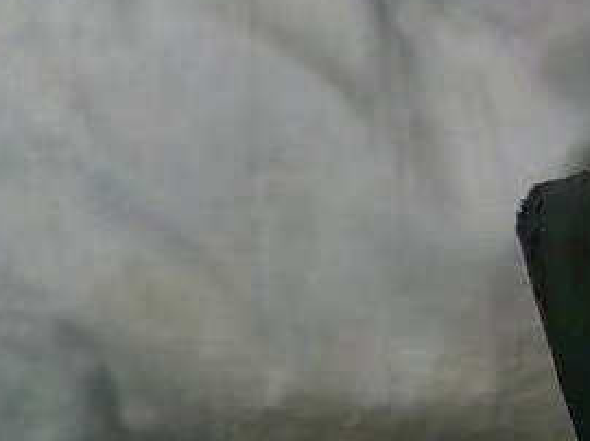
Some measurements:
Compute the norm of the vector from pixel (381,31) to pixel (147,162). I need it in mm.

68 mm.

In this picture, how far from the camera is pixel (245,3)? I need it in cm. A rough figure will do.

23 cm.

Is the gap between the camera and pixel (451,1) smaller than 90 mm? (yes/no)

No.

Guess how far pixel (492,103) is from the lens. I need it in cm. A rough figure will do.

21 cm.

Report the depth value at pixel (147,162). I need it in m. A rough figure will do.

0.21 m.

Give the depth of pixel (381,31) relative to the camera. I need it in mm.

225 mm.

